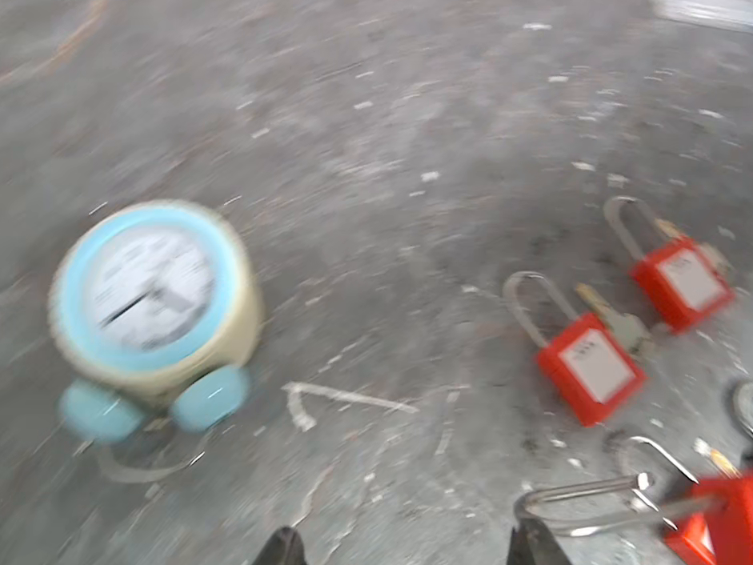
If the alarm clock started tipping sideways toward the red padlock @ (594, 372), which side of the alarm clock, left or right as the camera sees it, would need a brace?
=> right
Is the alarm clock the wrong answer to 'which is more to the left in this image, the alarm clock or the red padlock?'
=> no
